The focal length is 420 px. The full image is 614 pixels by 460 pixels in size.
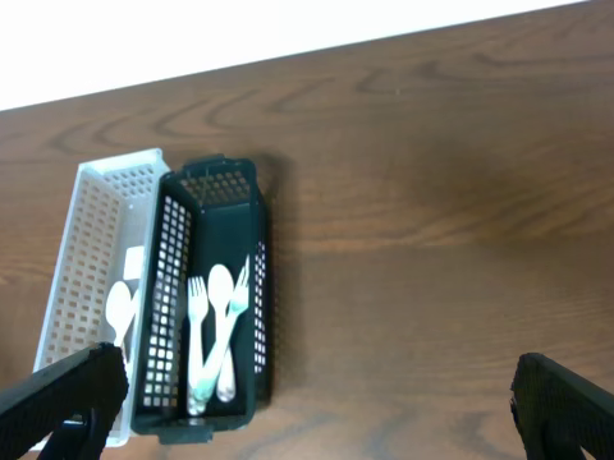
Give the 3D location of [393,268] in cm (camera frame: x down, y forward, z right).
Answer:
(4.6, 48.7, 10.2)

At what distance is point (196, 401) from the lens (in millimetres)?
464

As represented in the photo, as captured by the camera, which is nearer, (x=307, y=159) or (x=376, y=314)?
(x=376, y=314)

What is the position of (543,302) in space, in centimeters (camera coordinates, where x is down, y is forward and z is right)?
(7.7, 43.2, 25.1)

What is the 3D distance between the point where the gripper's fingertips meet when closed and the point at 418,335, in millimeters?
384

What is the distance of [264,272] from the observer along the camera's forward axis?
0.502m

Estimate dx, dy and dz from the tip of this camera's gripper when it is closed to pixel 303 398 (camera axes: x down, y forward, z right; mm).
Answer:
(150, 360, -5)

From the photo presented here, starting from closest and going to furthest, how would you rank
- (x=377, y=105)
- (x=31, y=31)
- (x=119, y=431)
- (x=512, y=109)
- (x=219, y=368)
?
(x=119, y=431)
(x=219, y=368)
(x=512, y=109)
(x=377, y=105)
(x=31, y=31)

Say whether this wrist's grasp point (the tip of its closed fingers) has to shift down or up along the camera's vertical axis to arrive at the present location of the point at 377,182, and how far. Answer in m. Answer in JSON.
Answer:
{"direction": "up", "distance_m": 0.097}

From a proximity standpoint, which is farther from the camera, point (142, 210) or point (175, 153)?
point (175, 153)

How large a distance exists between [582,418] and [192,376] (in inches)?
18.29

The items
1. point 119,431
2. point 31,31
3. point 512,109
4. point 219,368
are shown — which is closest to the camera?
point 119,431

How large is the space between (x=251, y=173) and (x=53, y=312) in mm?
272

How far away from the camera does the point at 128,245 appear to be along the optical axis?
0.588 meters

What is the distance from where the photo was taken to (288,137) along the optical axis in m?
0.603

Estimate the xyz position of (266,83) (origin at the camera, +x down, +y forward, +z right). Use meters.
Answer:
(-0.232, 0.658, -0.063)

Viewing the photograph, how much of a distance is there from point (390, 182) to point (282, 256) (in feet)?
0.554

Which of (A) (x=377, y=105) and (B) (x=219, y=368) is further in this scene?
(A) (x=377, y=105)

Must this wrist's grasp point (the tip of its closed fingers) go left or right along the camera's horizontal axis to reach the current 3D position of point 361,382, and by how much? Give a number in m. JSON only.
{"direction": "right", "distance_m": 0.057}

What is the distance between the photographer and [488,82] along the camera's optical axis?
1.830ft

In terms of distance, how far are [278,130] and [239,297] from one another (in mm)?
255

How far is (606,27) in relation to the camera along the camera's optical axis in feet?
1.792

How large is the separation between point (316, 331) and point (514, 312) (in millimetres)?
217

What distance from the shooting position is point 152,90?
717 millimetres

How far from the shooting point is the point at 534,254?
0.454 m

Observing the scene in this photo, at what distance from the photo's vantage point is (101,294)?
0.542m

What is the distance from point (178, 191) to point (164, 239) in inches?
2.80
